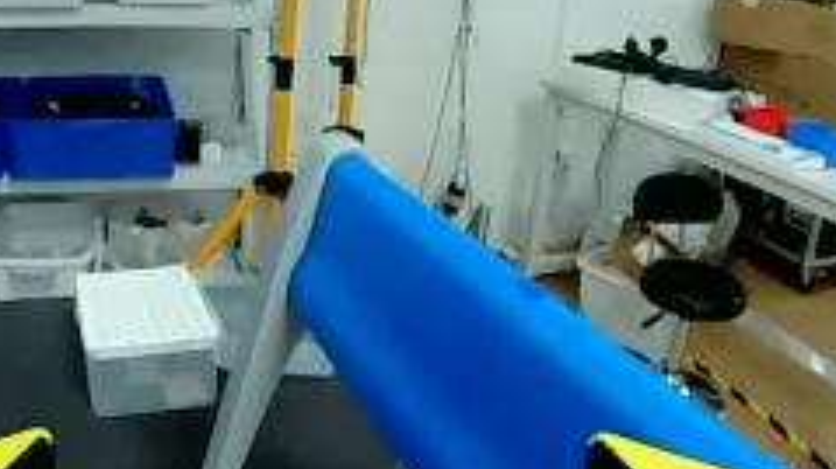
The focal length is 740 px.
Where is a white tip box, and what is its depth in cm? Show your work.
Pixel: (145, 337)
Edges: (82, 348), (221, 331)
Size in the image = √((221 − 82)² + (348 − 331)²) = 140 px
Physical size ≈ 10.7 cm
Depth = focal length × physical size ÷ size in the image = 740 × 10.7 ÷ 140 = 56.6 cm
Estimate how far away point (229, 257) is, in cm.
236.9
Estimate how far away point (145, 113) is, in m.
2.010
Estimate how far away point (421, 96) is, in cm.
263.0
